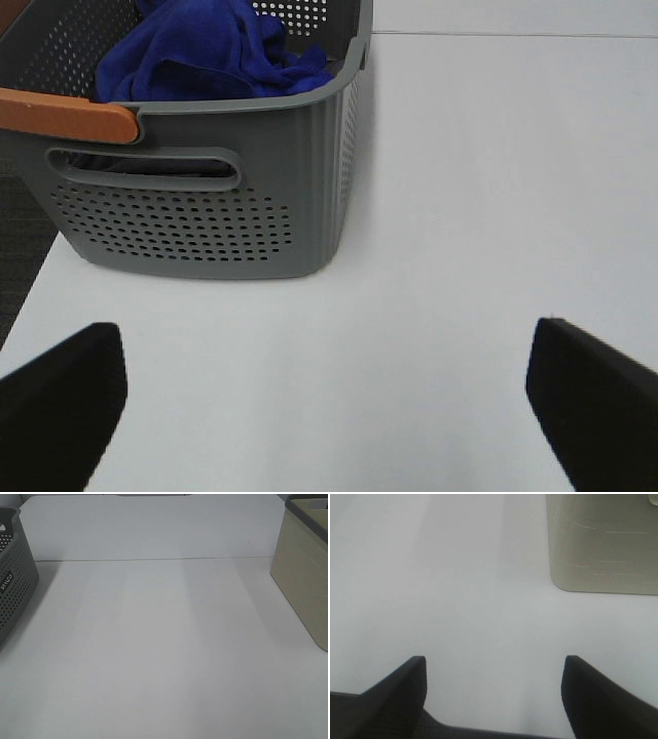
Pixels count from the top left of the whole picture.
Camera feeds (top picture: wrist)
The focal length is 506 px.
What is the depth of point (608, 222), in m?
0.467
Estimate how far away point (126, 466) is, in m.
0.336
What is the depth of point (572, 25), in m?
0.695
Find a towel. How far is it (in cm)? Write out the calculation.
Location: (206, 50)
Edges: (108, 51), (320, 48)
Span in the image = sqrt((320 - 108)^2 + (51 - 48)^2) = 212 px
True span: about 22.0 cm
Distance from the camera = focal length * true span / span in the image = 506 * 22.0 / 212 = 52.5 cm
